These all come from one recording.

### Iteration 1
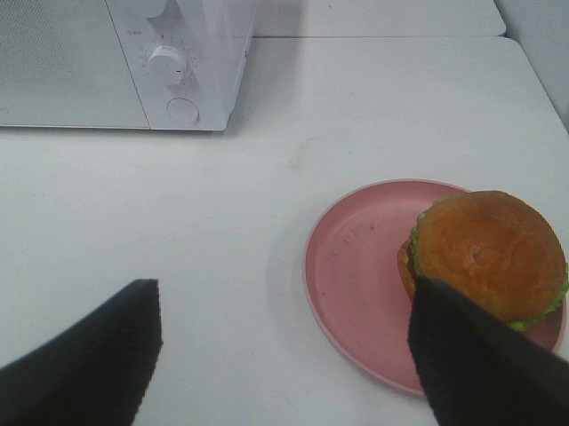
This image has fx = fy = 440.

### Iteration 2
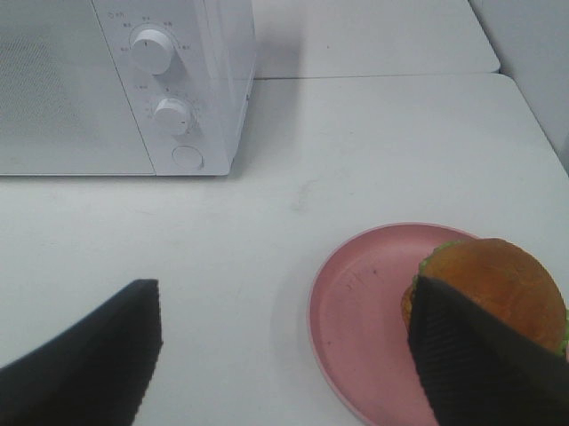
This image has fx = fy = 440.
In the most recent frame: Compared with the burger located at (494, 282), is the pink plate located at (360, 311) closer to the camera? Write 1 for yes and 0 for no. 0
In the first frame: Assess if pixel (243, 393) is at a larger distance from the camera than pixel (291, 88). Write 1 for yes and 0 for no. 0
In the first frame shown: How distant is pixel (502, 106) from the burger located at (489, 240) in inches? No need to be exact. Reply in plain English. About 13 inches, straight-line.
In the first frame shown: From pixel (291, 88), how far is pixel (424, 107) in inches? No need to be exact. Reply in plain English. Estimated: 7 inches.
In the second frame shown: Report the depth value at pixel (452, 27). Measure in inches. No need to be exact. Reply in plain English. Depth: 31 inches.
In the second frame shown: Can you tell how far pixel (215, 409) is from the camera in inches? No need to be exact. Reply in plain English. The camera is 14 inches from pixel (215, 409).
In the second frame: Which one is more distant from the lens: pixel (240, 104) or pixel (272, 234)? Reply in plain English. Pixel (240, 104) is further.
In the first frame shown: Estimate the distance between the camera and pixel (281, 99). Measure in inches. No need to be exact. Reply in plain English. Somewhere near 23 inches.
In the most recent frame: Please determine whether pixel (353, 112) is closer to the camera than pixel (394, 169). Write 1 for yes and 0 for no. 0
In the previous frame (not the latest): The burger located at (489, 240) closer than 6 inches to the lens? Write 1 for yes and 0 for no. 0
